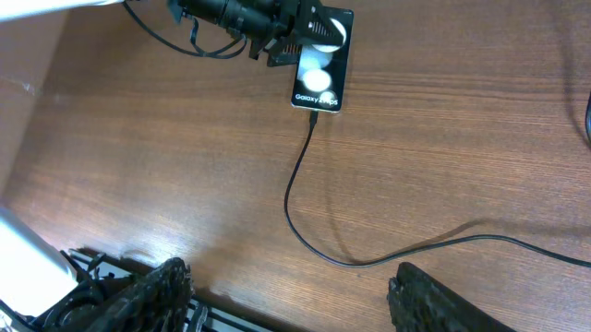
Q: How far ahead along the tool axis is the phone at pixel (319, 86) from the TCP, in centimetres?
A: 37.3 cm along the approach axis.
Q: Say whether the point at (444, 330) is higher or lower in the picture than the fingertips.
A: The point at (444, 330) is lower in the picture.
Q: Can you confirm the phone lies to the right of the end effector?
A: Yes
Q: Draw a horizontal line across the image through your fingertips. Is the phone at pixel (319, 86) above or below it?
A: In the image, the phone at pixel (319, 86) is above the fingertips.
